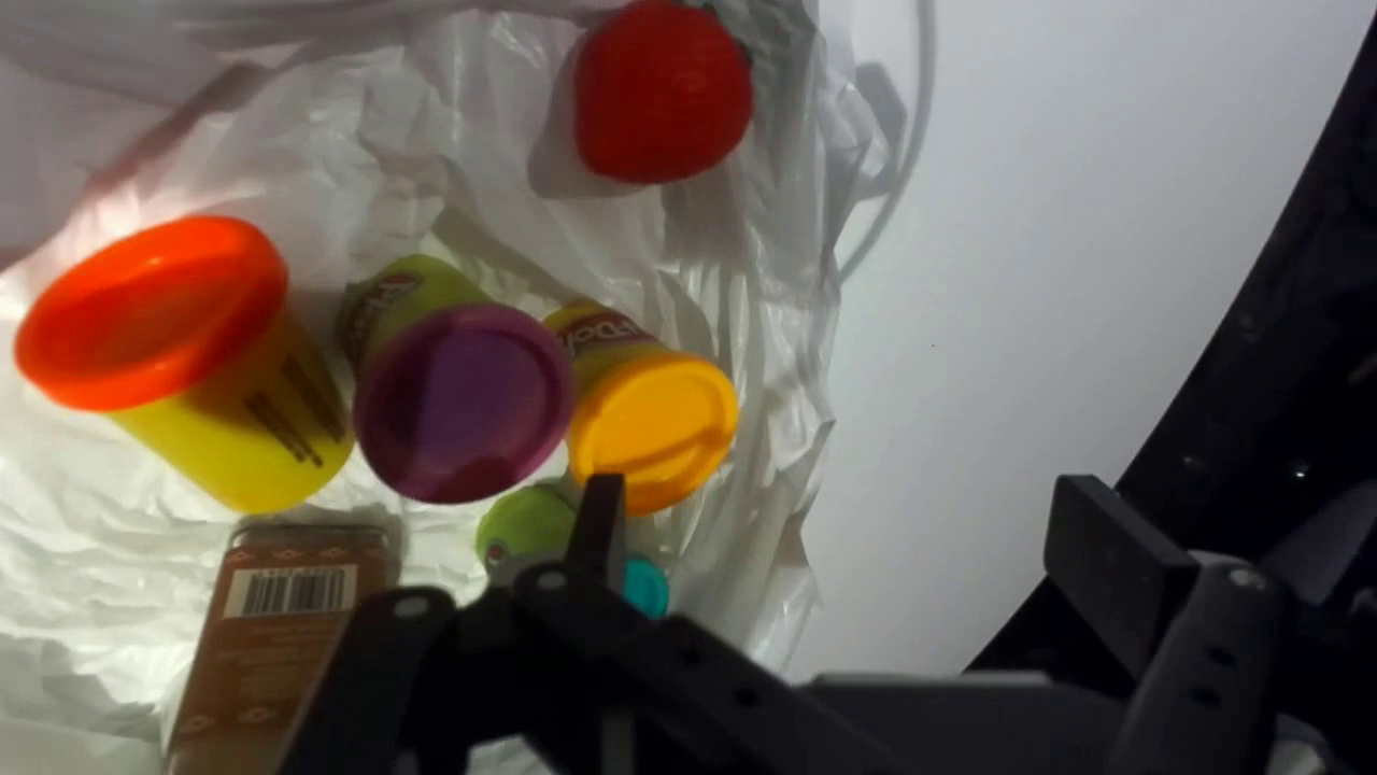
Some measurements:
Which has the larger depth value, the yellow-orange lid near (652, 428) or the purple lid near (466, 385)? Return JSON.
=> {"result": "yellow-orange lid"}
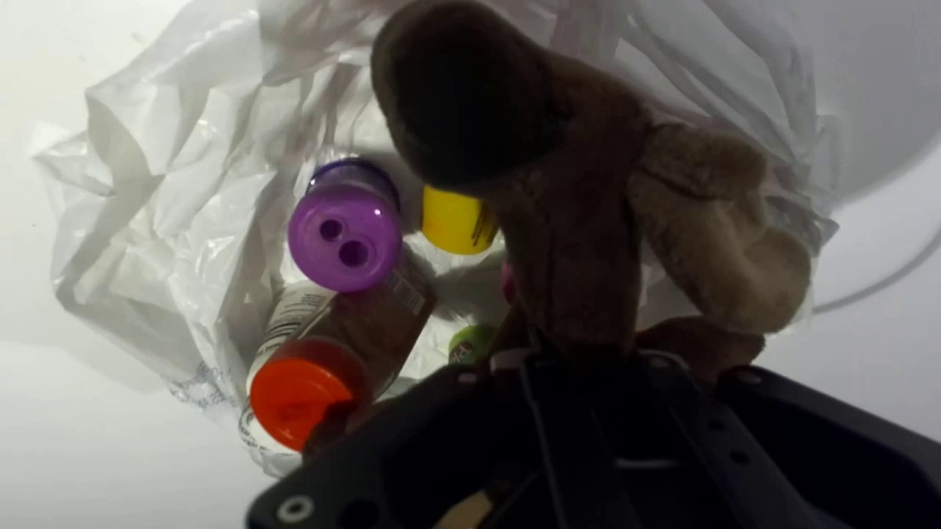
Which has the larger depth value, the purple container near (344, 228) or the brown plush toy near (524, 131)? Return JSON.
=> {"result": "purple container"}
